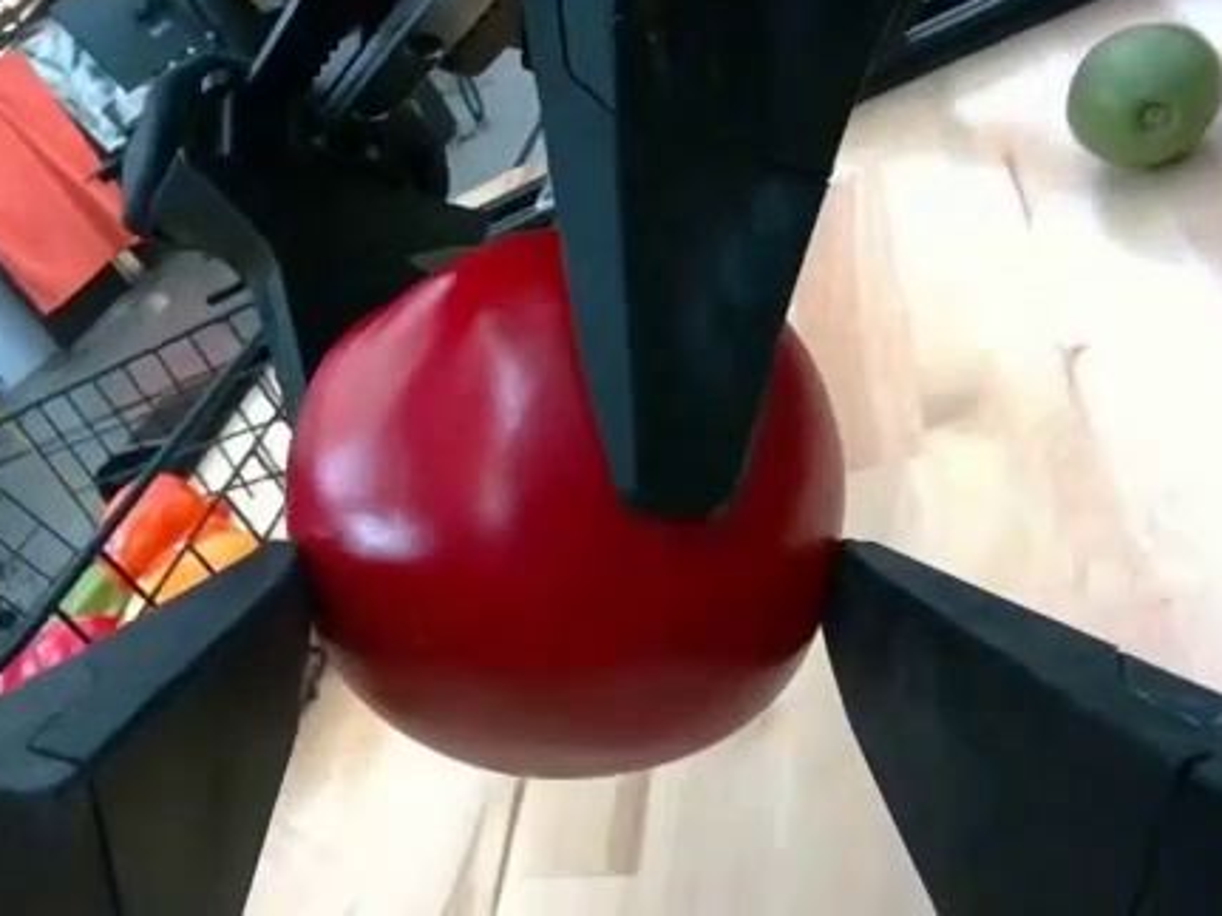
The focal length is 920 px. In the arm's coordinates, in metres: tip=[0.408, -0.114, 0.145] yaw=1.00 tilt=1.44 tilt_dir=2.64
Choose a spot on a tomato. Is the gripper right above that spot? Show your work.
Tomato: at (565, 630)
Where the gripper would land: (571, 573)
Error right in the picture ≈ 0.002 m
Error up in the picture ≈ -0.019 m
Picture right, in the arm's axes = (cos(yaw), sin(yaw)) = (cos(1.00), sin(1.00)) = (0.540, 0.841)
Picture up, in the arm's axes = (-sin(yaw), cos(yaw)) = (-0.841, 0.540)
Move = error right × picture right + error up × picture up = 0.002 × (0.540, 0.841) + (-0.019) × (-0.841, 0.540) = (0.017, -0.009) m
Goal = tip + move = (0.408, -0.114) + (0.017, -0.009) = (0.425, -0.123) m
Distance to move = √(0.017² + (-0.009)²) = 0.019 m
Lined up (within 0.02 m)? 0.019 < 0.02, so yes
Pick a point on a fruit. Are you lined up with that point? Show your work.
Fruit: at (1144, 103)
Where the gripper would land: (571, 573)
Error right in the picture ≈ 0.202 m
Error up in the picture ≈ 0.250 m
Picture right, in the arm's axes = (cos(yaw), sin(yaw)) = (cos(1.00), sin(1.00)) = (0.540, 0.841)
Picture up, in the arm's axes = (-sin(yaw), cos(yaw)) = (-0.841, 0.540)
Move = error right × picture right + error up × picture up = 0.202 × (0.540, 0.841) + 0.250 × (-0.841, 0.540) = (-0.101, 0.305) m
Goal = tip + move = (0.408, -0.114) + (-0.101, 0.305) = (0.307, 0.191) m
Distance to move = √((-0.101)² + 0.305²) = 0.321 m
Lined up (within 0.02 m)? 0.321 ≥ 0.02, so no
